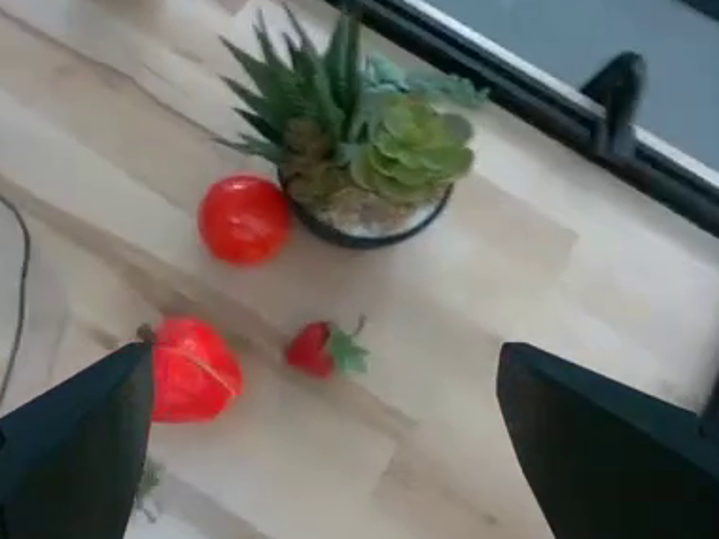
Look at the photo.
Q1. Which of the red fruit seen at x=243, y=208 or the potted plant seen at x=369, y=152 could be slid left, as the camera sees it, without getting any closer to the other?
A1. The red fruit

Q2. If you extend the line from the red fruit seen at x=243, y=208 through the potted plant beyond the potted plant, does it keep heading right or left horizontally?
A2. Right

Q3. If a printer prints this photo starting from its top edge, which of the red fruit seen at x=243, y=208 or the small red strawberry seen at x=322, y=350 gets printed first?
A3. The red fruit

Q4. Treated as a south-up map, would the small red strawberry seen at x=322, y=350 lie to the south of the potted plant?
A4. No

